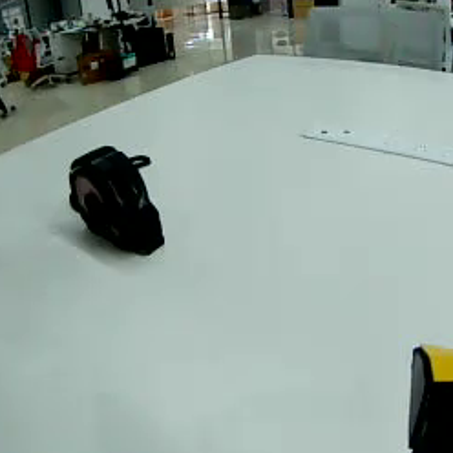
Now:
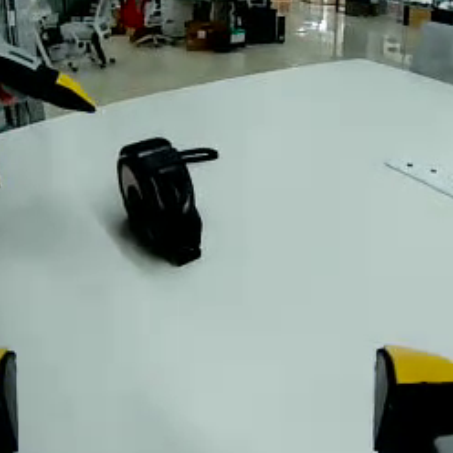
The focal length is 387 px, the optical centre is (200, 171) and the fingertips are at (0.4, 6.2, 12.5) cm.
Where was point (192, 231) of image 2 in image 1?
[152, 222]
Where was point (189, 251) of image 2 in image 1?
[154, 240]
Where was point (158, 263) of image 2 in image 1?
[124, 257]
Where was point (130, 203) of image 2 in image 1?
[88, 211]
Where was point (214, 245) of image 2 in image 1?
[173, 232]
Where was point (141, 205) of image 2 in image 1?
[101, 208]
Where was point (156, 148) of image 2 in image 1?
[105, 155]
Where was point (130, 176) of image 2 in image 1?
[86, 184]
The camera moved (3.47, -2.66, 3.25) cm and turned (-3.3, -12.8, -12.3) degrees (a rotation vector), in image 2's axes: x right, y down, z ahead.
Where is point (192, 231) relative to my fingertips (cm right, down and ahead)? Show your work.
Same point in image 1: (152, 222)
Lens distortion: small
Without the rotation = (152, 222) rotated by (3.3, 12.8, 12.3) degrees = (231, 197)
Shift in x = 231 - 192 = 39 px
Pixels from centre = 231 - 200 = 31 px
Depth = (focal length * move right - pixels from centre * move ahead) / shift = (387 * 3.47 - 31 * 3.25) / 39 = (1342.89 - 100.75) / 39 = 1242.14 / 39 = 31.8 cm
Right of the camera = (x - centre x) * depth / focal length = (192 - 200) * 31.8 / 387 = -0.7 cm
Down from the camera = (y - centre y) * depth / focal length = (231 - 171) * 31.8 / 387 = 4.9 cm
Offset = (right, down, depth) - fingertips = (-0.7, 4.9, 31.8) - (0.4, 6.2, 12.5) = (-1.1, -1.3, 19.3) cm
If I closed now, would that point be between the fingertips? no
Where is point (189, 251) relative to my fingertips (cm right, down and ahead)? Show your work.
Same point in image 1: (154, 240)
Lens distortion: small
Without the rotation = (154, 240) rotated by (3.3, 12.8, 12.3) degrees = (229, 215)
Shift in x = 229 - 189 = 40 px
Pixels from centre = 229 - 200 = 29 px
Depth = (focal length * move right - pixels from centre * move ahead) / shift = (387 * 3.47 - 29 * 3.25) / 40 = (1342.89 - 94.25) / 40 = 1248.64 / 40 = 31.2 cm
Right of the camera = (x - centre x) * depth / focal length = (189 - 200) * 31.2 / 387 = -0.9 cm
Down from the camera = (y - centre y) * depth / focal length = (251 - 171) * 31.2 / 387 = 6.4 cm
Offset = (right, down, depth) - fingertips = (-0.9, 6.4, 31.2) - (0.4, 6.2, 12.5) = (-1.3, 0.2, 18.7) cm
If I closed now, would that point be between the fingertips? no
